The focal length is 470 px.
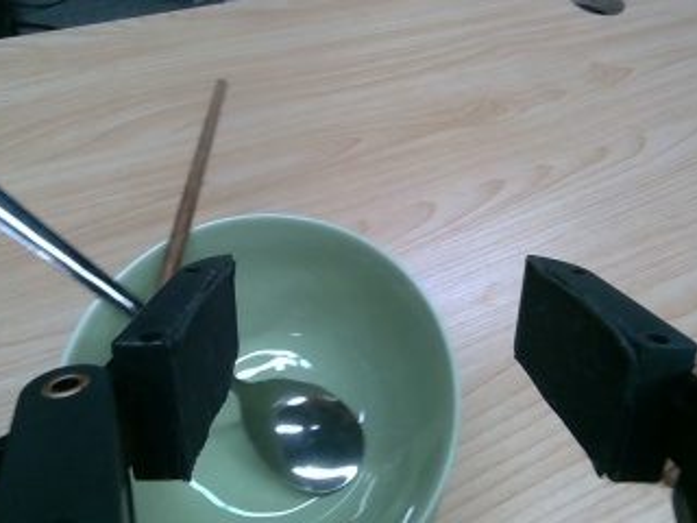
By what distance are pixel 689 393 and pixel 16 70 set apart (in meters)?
0.385

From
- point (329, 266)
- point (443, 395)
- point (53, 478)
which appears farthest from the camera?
point (329, 266)

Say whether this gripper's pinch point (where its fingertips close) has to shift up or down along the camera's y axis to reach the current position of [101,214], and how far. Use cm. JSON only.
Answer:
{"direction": "up", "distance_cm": 3.3}

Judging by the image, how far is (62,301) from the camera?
22.1cm

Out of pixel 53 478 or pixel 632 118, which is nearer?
pixel 53 478

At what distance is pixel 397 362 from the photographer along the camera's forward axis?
17.7 centimetres

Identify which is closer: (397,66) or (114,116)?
(114,116)

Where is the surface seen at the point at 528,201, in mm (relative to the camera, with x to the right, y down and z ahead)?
(106, -36, 284)

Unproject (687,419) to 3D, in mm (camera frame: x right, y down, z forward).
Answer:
(48, 22, 68)

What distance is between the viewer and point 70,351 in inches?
5.48

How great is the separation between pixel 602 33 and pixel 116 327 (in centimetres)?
42.6

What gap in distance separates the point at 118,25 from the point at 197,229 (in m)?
0.264

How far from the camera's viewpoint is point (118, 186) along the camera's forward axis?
0.261 meters

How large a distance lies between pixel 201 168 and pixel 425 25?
0.731ft

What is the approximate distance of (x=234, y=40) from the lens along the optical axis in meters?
0.342

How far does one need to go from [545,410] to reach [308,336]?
113mm

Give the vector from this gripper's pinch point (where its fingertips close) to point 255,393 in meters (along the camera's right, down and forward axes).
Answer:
(-0.039, 0.041, 0.058)

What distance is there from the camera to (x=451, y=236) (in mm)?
265

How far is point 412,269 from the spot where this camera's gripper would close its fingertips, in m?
0.139

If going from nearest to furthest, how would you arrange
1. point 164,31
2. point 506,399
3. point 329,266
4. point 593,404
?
1. point 593,404
2. point 329,266
3. point 506,399
4. point 164,31

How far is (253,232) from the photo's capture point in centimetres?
17.4

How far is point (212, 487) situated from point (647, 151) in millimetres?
328

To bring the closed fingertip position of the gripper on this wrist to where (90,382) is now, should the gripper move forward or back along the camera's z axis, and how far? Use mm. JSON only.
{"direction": "back", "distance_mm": 47}

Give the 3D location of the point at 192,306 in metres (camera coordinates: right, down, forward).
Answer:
(-0.027, 0.008, 0.080)

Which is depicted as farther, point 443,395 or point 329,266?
point 329,266

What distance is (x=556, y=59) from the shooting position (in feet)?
1.198

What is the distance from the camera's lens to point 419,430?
157 millimetres
